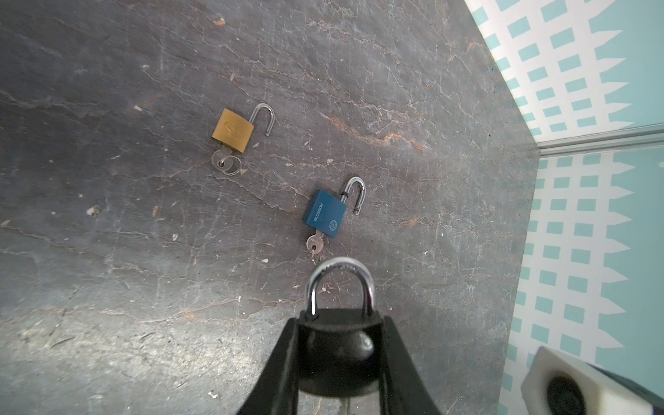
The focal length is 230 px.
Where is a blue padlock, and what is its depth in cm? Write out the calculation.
Pixel: (326, 211)
Opposite edges: (314, 194), (341, 221)
Size in pixels = sqrt((341 - 314)^2 + (221 - 194)^2) = 38 px
True size ≈ 3.9 cm
Depth = focal length * true size / size in pixels = 230 * 3.9 / 38 = 23.6 cm
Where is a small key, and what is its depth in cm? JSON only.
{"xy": [314, 241], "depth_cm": 23.1}
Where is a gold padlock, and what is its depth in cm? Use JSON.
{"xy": [233, 130], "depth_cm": 18.4}
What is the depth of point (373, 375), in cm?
8.2
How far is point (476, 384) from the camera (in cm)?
43.2
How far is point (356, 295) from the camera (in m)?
0.27
